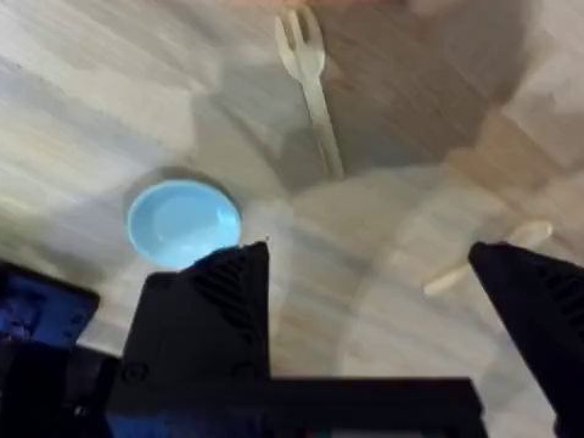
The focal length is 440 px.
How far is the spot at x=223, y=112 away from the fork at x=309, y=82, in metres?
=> 0.055 m
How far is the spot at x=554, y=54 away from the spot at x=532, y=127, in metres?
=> 0.048 m
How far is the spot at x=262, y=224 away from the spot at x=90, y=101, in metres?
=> 0.141 m
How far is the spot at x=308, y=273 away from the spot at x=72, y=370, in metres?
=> 0.235 m
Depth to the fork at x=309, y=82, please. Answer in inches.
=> 10.5 in
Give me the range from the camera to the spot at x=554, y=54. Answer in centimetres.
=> 27.6 cm
